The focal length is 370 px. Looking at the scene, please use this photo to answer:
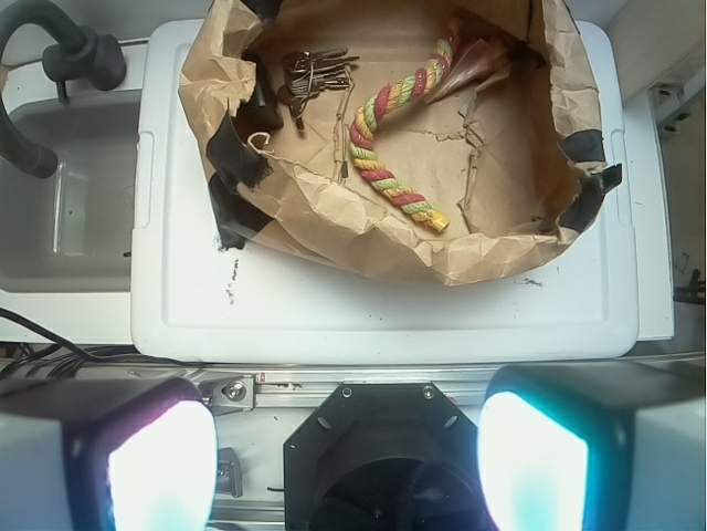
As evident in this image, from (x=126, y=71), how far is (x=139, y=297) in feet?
0.655

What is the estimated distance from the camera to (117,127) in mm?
308

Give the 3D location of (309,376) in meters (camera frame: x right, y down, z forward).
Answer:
(-0.020, 0.081, 0.280)

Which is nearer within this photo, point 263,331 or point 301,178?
point 301,178

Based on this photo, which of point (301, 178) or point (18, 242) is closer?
point (301, 178)

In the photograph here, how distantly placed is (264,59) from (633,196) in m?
0.327

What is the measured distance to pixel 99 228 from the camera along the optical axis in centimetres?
30.4

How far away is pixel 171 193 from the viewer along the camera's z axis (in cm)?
29.0

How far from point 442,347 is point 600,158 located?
0.528 feet

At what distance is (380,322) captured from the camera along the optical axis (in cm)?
27.8

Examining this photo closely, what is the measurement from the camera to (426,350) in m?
0.276

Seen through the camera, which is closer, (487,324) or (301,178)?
(301,178)

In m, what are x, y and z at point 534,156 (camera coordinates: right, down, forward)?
(0.160, -0.092, 0.287)

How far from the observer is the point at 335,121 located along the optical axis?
0.958ft

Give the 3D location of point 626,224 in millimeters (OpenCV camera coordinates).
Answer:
(240, -39, 285)

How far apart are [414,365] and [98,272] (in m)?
0.272

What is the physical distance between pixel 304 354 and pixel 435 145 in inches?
7.74

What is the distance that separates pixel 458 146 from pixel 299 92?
13.7 centimetres

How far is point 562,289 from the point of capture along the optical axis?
280mm

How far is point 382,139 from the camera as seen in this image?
0.959 ft

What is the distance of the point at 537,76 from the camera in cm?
27.5
